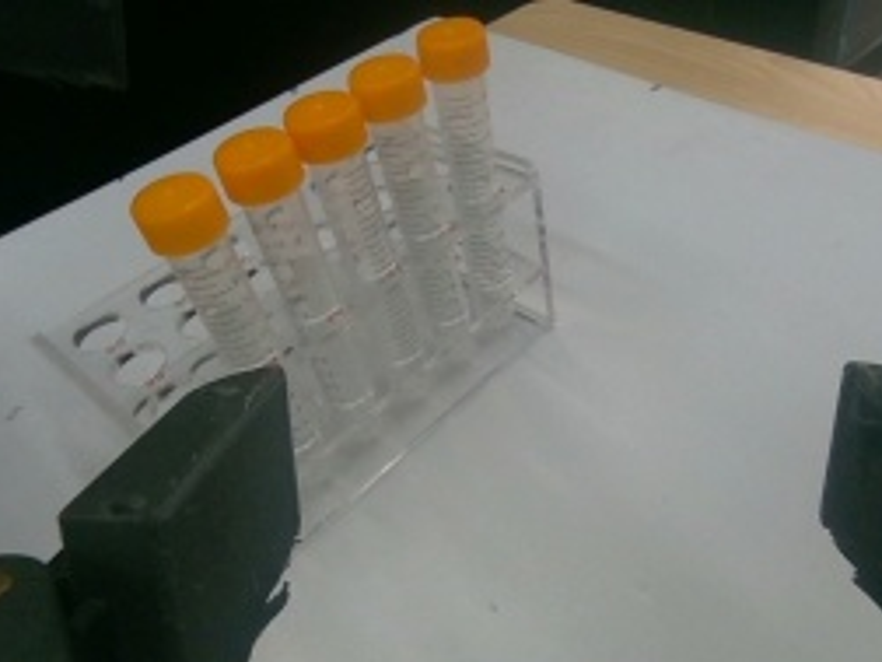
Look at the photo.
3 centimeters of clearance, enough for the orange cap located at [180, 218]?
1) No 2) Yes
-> 2)
